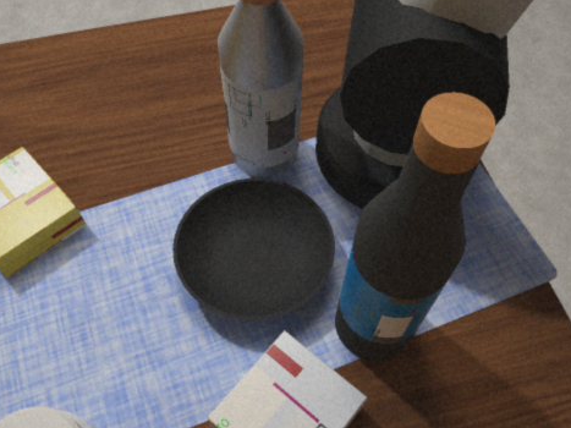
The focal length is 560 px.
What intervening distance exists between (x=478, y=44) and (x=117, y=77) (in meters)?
0.36

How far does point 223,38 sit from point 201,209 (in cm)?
13.5

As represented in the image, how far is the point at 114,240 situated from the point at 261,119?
0.520 ft

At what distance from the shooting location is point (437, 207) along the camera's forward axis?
0.845ft

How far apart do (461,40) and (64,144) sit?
0.36 meters

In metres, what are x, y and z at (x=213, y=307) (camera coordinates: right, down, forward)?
(-0.053, 0.068, 0.402)

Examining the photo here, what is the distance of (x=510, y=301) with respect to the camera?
437 mm

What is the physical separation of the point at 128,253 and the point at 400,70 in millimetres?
256

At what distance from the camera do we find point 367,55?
0.35 m

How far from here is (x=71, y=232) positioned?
46.1cm

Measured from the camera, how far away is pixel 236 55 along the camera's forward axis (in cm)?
39.1

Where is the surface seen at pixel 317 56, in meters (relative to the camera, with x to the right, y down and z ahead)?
(0.033, -0.162, 0.580)

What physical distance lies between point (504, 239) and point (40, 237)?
37.8 centimetres

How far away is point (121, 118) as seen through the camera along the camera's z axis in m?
0.53

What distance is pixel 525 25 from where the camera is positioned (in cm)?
160.1

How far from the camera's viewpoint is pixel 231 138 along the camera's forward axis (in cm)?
47.7

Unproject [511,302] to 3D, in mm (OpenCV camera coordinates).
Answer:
(178, 70, 437)

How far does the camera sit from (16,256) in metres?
0.43
